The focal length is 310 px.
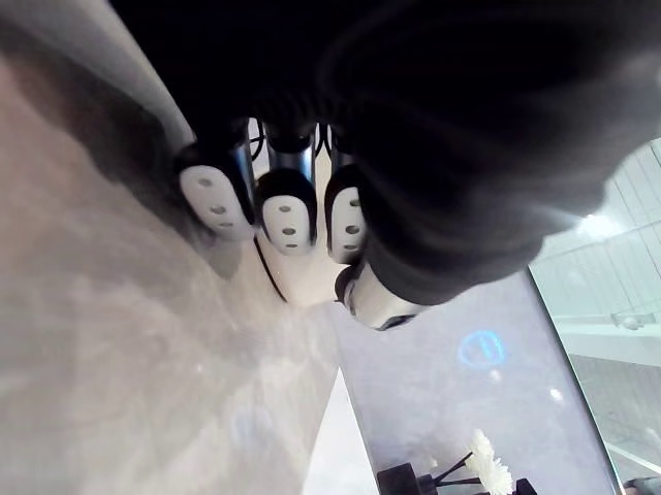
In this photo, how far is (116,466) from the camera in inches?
2.36

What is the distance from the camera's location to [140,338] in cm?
7.4

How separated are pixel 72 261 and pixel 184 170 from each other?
1.34 inches

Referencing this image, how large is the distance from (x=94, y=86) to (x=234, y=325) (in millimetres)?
85

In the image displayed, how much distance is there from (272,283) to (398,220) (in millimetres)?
140

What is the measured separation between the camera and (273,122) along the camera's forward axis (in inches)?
2.83

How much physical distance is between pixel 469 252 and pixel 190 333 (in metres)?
0.081

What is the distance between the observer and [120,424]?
0.206 feet

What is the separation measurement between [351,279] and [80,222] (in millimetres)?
77

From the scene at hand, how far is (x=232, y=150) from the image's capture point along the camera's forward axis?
0.273 feet

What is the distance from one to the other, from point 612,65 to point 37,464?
9.9 centimetres

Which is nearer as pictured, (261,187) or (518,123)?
(518,123)

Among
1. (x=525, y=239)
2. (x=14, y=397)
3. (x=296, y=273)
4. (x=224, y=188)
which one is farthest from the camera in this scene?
(x=296, y=273)

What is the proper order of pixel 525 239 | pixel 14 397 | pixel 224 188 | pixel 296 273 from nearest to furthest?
pixel 14 397 < pixel 525 239 < pixel 224 188 < pixel 296 273

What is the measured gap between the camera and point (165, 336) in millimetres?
83

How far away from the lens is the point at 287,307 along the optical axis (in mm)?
207

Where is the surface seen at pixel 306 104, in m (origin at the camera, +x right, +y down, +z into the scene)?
(-0.007, -0.032, 0.065)

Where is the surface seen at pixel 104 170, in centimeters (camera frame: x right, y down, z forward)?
(-5.5, -2.1, 7.3)

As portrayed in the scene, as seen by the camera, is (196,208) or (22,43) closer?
(22,43)

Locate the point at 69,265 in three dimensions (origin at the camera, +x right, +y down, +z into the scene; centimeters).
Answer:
(-5.3, 0.1, 6.1)

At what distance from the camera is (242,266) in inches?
5.62

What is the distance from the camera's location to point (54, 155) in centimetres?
6.2
